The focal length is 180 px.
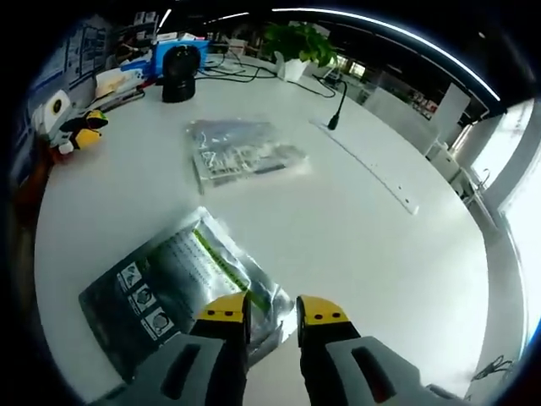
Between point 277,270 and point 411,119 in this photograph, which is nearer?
point 277,270

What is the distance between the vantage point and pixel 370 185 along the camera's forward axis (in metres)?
0.270

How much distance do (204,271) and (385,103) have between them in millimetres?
1083

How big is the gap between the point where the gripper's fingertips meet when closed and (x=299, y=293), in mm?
19

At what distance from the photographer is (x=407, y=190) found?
31.1cm

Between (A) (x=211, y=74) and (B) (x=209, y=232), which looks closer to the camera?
(B) (x=209, y=232)

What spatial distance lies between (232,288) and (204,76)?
0.673 metres

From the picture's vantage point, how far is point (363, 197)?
0.243 meters

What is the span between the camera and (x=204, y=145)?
0.202 m

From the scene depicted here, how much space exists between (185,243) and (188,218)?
2.5 centimetres

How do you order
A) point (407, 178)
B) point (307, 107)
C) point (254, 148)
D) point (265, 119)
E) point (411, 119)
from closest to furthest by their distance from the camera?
point (254, 148) < point (265, 119) < point (407, 178) < point (307, 107) < point (411, 119)

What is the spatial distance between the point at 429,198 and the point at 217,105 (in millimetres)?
549

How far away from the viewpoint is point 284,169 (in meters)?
0.214

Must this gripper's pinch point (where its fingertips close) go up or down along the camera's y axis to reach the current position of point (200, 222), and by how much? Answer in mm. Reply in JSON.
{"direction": "up", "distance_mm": 43}

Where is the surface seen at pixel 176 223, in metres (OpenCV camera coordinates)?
(-0.094, 0.014, 0.143)

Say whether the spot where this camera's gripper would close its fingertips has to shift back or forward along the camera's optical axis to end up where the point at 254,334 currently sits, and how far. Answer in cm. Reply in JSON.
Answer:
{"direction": "back", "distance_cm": 2.2}

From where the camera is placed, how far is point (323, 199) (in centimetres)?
21.6

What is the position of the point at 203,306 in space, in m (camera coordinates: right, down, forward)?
(-0.055, 0.071, 0.107)

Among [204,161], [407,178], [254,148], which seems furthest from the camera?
[407,178]

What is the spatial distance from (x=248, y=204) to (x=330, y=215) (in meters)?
0.094

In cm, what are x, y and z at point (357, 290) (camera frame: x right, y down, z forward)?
(7.5, 8.0, 15.0)

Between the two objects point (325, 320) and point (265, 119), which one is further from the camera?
point (265, 119)

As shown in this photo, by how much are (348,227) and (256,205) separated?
0.355 feet

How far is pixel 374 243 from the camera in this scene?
0.638ft

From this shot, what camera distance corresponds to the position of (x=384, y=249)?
0.192 m

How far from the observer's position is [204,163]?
0.615 ft

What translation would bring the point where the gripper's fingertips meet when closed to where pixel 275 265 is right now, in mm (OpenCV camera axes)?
(-16, -7, 21)
